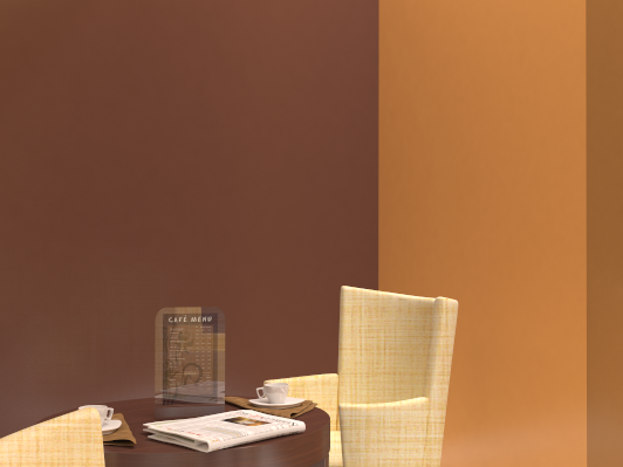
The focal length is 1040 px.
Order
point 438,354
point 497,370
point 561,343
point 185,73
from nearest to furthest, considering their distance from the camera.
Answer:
point 438,354, point 561,343, point 497,370, point 185,73

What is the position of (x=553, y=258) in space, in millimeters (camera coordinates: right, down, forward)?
(974, 100, 4123)

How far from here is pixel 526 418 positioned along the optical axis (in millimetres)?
4282

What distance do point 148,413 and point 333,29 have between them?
2.49 m

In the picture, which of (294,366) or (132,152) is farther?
(294,366)

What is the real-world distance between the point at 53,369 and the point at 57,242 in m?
0.53

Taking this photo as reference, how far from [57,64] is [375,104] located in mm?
1600

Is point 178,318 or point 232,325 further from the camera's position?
point 232,325

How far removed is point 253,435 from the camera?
9.33 feet

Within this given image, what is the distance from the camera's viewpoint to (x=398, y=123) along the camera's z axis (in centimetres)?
512

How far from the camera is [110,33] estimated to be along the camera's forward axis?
458 cm

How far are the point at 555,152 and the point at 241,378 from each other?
6.03ft

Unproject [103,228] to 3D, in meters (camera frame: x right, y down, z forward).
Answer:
(-0.89, -0.02, 4.58)

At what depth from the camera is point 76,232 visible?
4.51 metres

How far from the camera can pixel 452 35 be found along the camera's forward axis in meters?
4.71

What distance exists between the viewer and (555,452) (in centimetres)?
412

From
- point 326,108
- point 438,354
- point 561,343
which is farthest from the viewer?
point 326,108

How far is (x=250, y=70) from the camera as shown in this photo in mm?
4924

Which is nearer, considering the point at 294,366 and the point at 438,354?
the point at 438,354

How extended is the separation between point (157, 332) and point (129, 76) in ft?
5.71

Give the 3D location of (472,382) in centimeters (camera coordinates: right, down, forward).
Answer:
(72, 66, 460)

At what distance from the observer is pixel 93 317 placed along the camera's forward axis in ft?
15.0

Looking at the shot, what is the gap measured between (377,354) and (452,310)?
58cm
